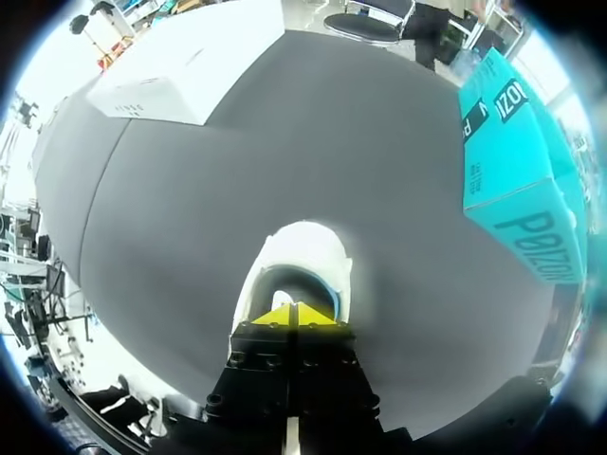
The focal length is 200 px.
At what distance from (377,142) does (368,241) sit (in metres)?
0.126

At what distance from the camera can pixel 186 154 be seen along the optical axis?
233mm

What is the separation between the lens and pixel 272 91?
0.240 metres

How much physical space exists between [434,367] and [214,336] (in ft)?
0.977

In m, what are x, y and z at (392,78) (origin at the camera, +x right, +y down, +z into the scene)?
(0.160, -0.257, 0.238)

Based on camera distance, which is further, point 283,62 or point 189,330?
point 283,62

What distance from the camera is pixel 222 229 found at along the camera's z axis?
216mm

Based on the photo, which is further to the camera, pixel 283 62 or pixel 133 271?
pixel 283 62

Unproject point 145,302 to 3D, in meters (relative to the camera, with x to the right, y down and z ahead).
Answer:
(-0.214, 0.103, 0.209)

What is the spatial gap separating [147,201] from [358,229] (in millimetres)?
285

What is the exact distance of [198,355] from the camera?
0.647 feet

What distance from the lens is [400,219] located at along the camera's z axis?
208 millimetres

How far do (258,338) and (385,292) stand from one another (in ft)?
0.564

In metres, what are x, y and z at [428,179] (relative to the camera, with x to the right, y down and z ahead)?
(0.169, -0.065, 0.213)

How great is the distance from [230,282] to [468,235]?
1.021ft

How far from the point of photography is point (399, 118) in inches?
8.89

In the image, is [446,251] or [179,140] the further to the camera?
[179,140]

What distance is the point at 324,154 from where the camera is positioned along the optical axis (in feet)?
0.729

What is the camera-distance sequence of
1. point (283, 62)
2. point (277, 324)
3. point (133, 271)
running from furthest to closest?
point (283, 62) → point (133, 271) → point (277, 324)

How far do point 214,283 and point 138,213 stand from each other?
16.4 centimetres

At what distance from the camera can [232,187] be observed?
222 millimetres

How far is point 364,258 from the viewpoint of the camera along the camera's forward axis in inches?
8.07

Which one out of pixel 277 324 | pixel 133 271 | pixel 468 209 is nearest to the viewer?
pixel 277 324
